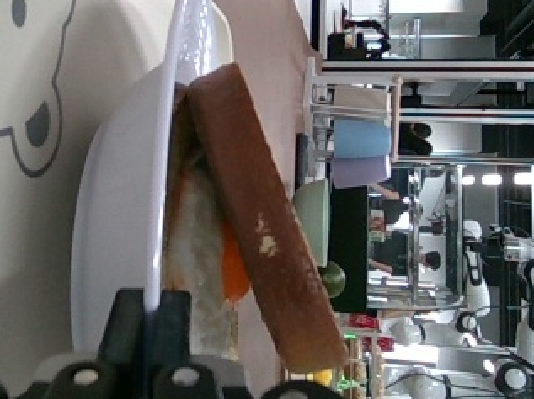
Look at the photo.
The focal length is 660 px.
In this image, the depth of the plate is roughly 0.164 m.
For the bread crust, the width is 0.019 m.
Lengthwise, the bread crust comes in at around 0.089 m.
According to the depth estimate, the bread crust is 0.174 m from the camera.
